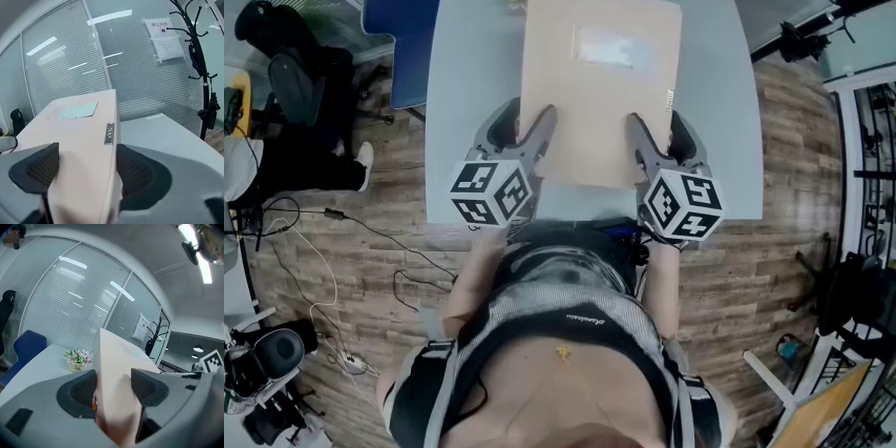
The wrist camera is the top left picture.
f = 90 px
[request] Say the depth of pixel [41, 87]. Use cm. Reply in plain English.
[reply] It's 83.0 cm away.
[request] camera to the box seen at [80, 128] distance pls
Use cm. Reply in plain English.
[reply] Maybe 11.7 cm.
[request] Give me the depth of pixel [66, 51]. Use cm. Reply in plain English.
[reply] 72.6 cm or so.
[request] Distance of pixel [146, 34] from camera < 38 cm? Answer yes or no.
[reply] No
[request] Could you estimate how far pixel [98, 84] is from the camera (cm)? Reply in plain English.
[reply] Estimated at 83.3 cm.
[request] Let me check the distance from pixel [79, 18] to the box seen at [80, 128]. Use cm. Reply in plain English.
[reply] Around 118.3 cm, point to point.
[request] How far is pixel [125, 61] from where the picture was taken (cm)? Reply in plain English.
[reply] Depth: 76.7 cm.
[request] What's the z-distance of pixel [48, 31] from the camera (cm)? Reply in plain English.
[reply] Pixel [48, 31] sits about 63.2 cm away.
